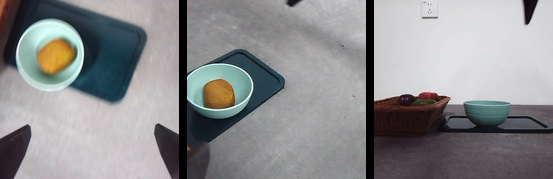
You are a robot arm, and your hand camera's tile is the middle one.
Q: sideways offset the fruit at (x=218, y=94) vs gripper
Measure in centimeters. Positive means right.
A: -15.6
